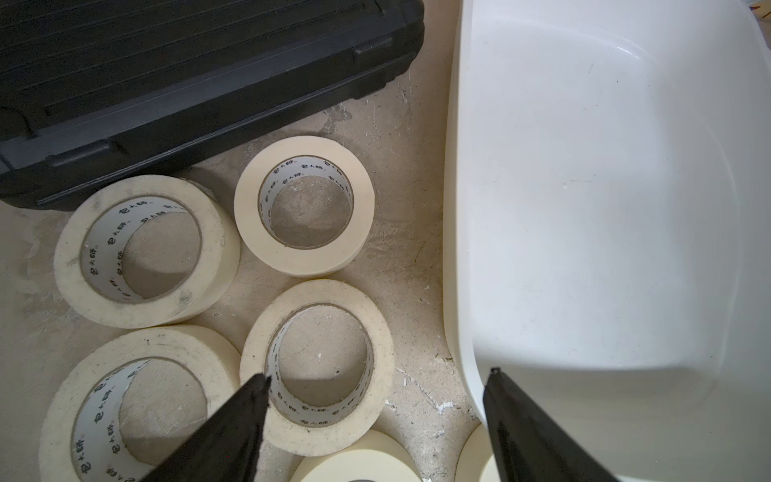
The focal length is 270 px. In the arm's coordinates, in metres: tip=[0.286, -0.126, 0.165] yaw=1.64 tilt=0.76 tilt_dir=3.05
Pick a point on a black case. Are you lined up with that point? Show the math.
Black case: pixel (137, 86)
Where the gripper would land if lowered vertically: (358, 346)
Error right in the picture ~ -0.163 m
Error up in the picture ~ 0.171 m
Picture right, in the arm's axes = (cos(yaw), sin(yaw)) = (cos(1.64), sin(1.64)) = (-0.069, 0.998)
Picture up, in the arm's axes = (-sin(yaw), cos(yaw)) = (-0.998, -0.069)
Move = error right * picture right + error up * picture up = -0.163 * (-0.069, 0.998) + 0.171 * (-0.998, -0.069) = (-0.159, -0.174) m
Target = tip + move = (0.286, -0.126) + (-0.159, -0.174) = (0.127, -0.300) m
Length of the move = sqrt((-0.159)**2 + (-0.174)**2) = 0.236 m
Lined up (within 0.02 m)? 0.236 >= 0.02, so no
